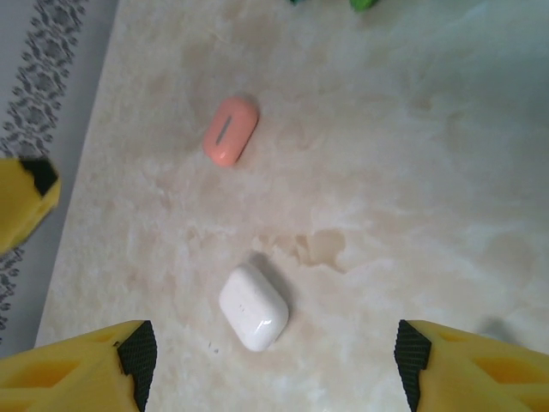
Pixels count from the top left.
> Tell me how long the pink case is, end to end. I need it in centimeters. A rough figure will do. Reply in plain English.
Around 6 centimetres, longest side.
